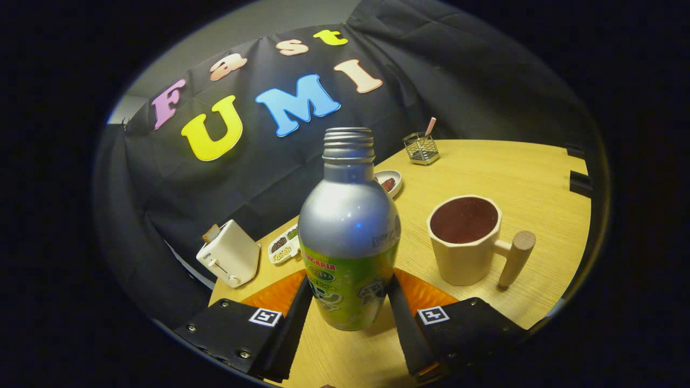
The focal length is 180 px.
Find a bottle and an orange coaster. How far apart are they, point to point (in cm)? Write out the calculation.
Bottle: at (349, 231), depth ~ 8.4 cm
Orange coaster: at (280, 295), depth ~ 9.5 cm
Gap across the image ~ 7.1 cm
Depth gap = 9.5 - 8.4 = 1.1 cm
Distance = sqrt(gap across the image**2 + depth gap**2) = sqrt(7.1**2 + 1.1**2) = 7.2 cm
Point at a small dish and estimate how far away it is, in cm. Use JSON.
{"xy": [389, 182], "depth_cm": 51.1}
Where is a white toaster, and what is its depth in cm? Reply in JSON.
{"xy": [229, 260], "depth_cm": 34.1}
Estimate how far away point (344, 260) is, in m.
0.087
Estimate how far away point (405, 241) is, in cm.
30.6
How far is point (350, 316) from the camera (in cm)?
11.4
